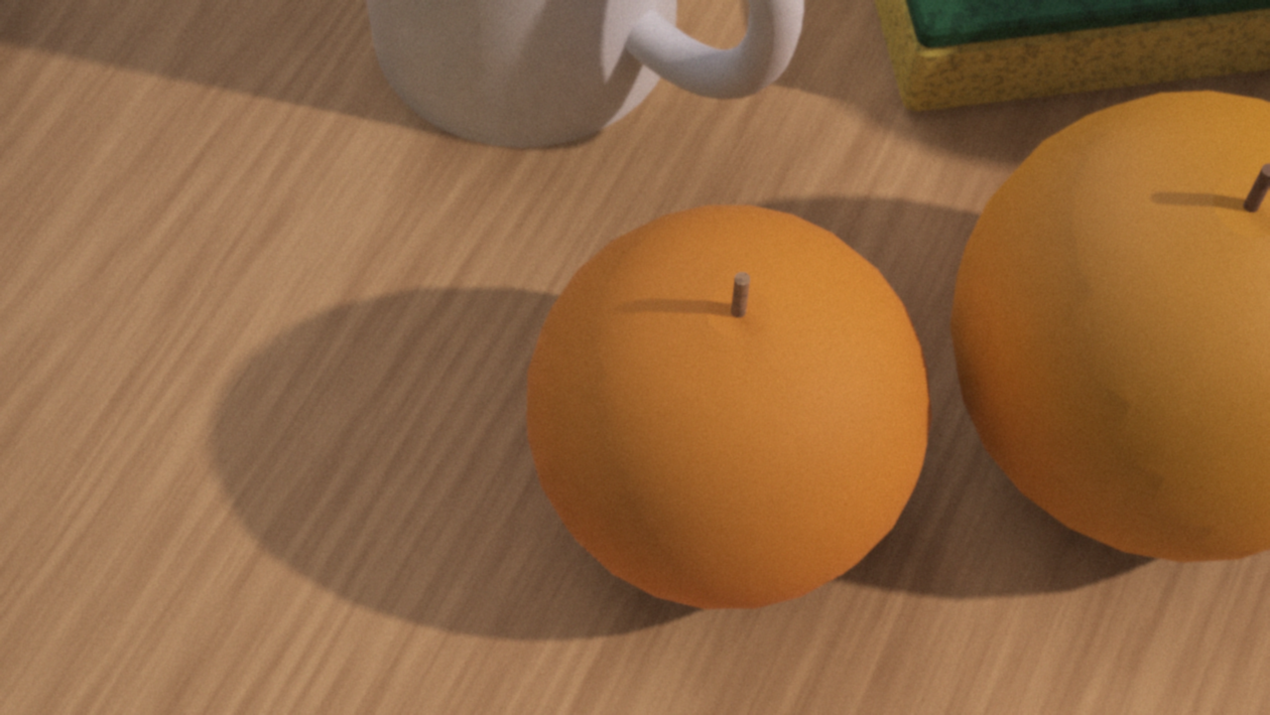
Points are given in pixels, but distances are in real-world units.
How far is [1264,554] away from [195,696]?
0.201 m

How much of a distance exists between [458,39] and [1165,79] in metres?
0.154

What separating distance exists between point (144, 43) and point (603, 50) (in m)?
0.107

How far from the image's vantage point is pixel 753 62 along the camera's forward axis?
1.202 feet

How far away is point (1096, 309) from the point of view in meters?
0.313

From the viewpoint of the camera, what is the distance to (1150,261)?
1.018 ft

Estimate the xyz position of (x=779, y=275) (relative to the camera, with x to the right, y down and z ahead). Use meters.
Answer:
(0.024, -0.014, 0.319)

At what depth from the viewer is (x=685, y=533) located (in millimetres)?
315

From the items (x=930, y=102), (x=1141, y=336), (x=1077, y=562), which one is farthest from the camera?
(x=930, y=102)

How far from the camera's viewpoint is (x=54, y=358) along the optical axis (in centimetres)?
38.4

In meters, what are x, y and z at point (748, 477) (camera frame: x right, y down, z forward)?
(0.018, 0.019, 0.310)

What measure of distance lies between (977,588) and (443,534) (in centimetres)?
10.1

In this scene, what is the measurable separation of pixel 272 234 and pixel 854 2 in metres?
0.139

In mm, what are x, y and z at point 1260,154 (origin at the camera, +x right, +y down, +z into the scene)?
(103, -34, 319)

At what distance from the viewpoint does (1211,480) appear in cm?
31.3

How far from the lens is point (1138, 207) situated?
1.032 feet

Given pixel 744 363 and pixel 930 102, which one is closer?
pixel 744 363

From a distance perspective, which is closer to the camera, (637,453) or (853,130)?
(637,453)

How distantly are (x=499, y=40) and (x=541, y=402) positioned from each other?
0.087 meters

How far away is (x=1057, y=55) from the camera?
40.4 cm

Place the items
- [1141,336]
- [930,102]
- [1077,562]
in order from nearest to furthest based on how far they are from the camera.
[1141,336], [1077,562], [930,102]

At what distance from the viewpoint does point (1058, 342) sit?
0.317 metres
